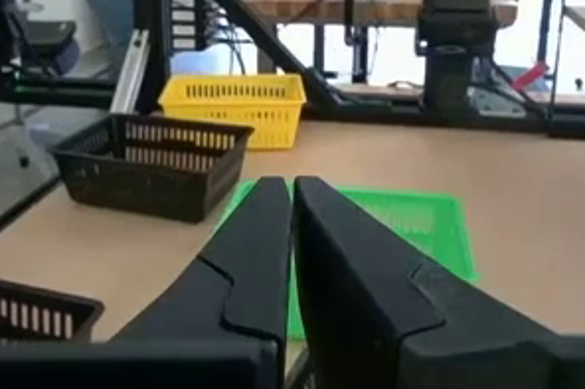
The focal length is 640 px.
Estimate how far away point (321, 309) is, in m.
0.085
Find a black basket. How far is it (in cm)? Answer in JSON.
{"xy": [155, 147], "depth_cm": 66.5}
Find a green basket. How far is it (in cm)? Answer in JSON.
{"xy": [423, 216], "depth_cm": 44.2}
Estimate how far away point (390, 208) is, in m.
0.449
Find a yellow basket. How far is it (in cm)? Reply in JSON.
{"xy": [208, 105], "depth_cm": 69.9}
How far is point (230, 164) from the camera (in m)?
0.590
